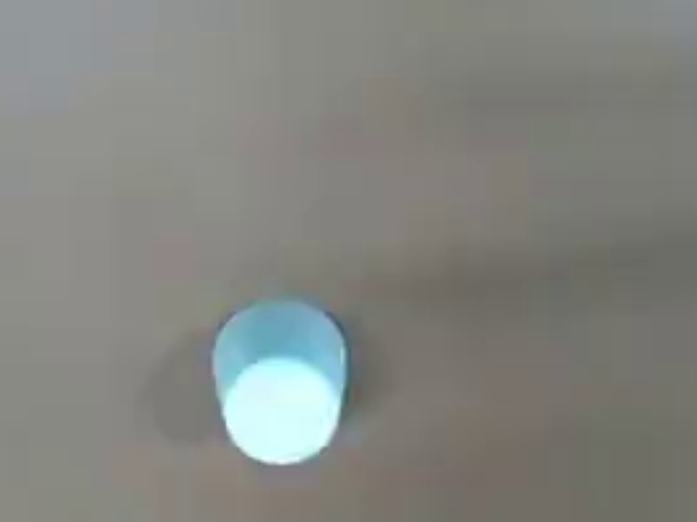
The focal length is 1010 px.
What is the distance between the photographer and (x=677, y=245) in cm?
57.8

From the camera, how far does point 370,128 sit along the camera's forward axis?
55.1 centimetres

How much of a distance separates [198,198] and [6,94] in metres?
0.116

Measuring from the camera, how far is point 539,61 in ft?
1.808

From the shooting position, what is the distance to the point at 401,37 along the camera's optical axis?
1.780 feet

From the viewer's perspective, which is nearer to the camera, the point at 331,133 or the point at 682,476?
the point at 331,133

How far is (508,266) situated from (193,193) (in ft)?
0.590

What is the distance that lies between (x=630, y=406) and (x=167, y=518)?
0.280 metres

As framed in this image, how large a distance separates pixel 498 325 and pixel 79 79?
0.882 feet

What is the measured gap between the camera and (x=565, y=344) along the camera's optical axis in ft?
1.921

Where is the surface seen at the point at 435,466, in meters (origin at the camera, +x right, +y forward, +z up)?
(0.051, 0.595, -0.121)

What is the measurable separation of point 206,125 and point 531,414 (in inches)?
9.81

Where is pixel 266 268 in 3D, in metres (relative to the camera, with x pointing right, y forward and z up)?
(-0.046, 0.563, -0.005)

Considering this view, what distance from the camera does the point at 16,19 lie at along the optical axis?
52.4cm

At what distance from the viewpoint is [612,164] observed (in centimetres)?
56.6

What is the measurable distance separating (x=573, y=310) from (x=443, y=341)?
0.248 feet

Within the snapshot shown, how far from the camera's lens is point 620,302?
58.3cm

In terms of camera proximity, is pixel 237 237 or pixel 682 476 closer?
pixel 237 237

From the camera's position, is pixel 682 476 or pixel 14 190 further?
pixel 682 476

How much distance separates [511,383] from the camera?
588 mm

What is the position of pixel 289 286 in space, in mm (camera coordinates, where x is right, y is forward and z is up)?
(-33, 566, -15)
